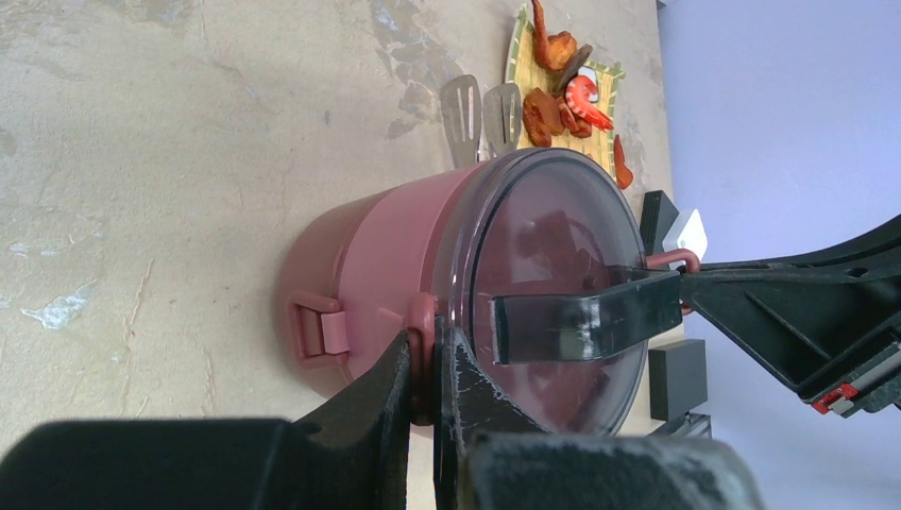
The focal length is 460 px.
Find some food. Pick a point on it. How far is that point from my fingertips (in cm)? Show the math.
Where the fingertips would meet: pixel (432, 334), depth ≈ 14.8 cm
Food: pixel (580, 89), depth ≈ 50.8 cm
Forward = object depth - fingertip depth = 50.8 - 14.8 = 36.0 cm
Right of the fingertips ≈ 14.5 cm
Down from the fingertips ≈ -21.4 cm
Distance = sqrt(forward^2 + right^2 + down^2) = sqrt(36.0^2 + 14.5^2 + (-21.4)^2) = 44.3 cm
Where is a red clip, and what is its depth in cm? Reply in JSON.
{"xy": [846, 390], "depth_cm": 21.8}
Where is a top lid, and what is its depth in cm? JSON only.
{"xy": [542, 231], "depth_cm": 20.1}
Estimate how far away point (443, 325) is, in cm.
14.9
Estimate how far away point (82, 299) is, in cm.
22.6
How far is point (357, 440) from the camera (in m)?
0.064
